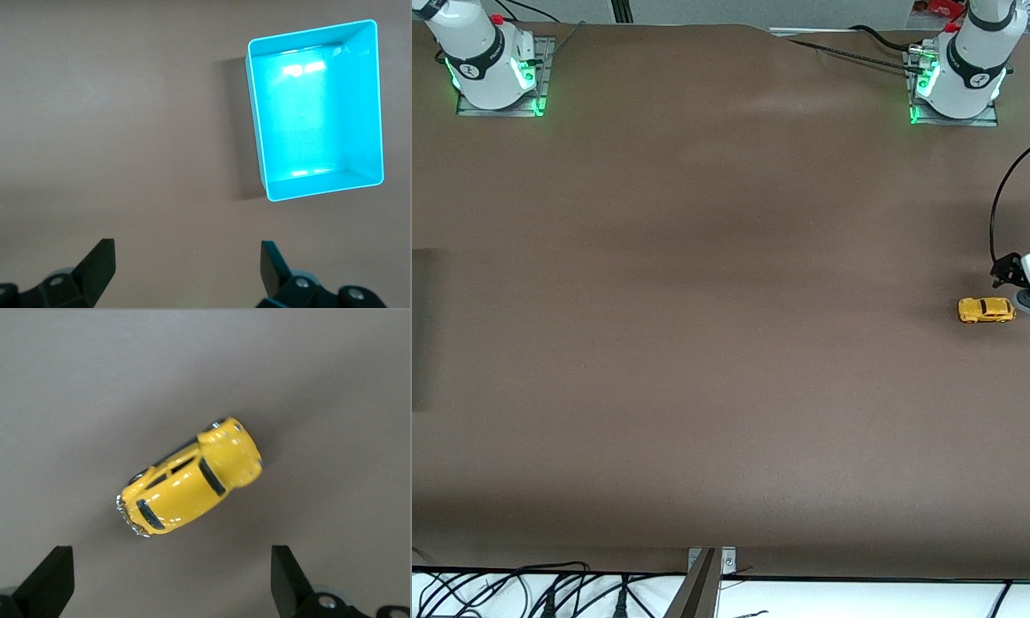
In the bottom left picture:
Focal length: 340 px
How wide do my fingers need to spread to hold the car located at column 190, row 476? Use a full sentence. The car located at column 190, row 476 measures 5.0 centimeters across.
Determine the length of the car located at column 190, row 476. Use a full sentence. Lengthwise, the car located at column 190, row 476 comes in at around 11.2 centimeters.
